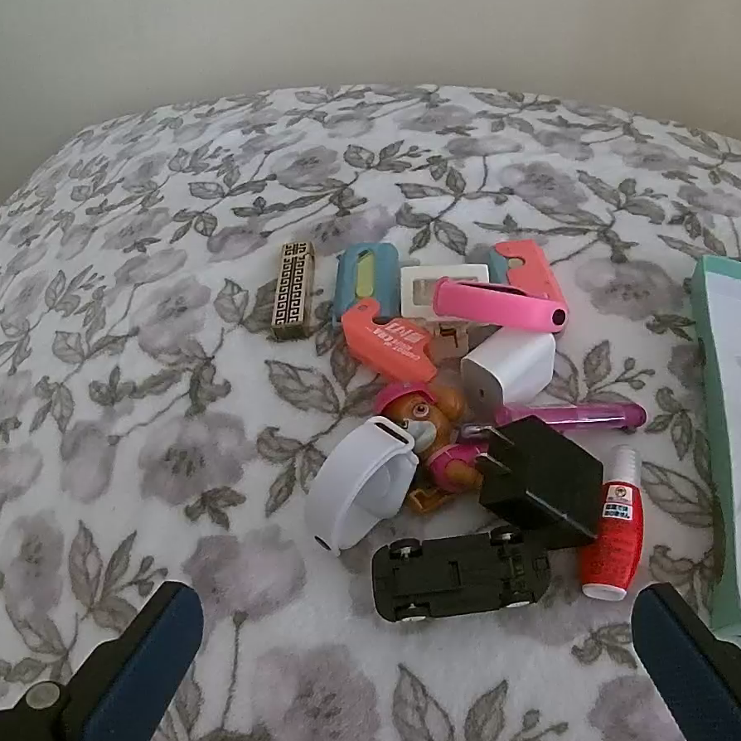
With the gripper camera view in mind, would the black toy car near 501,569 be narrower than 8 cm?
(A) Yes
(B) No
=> A
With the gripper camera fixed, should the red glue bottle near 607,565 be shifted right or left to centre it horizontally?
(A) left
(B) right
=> A
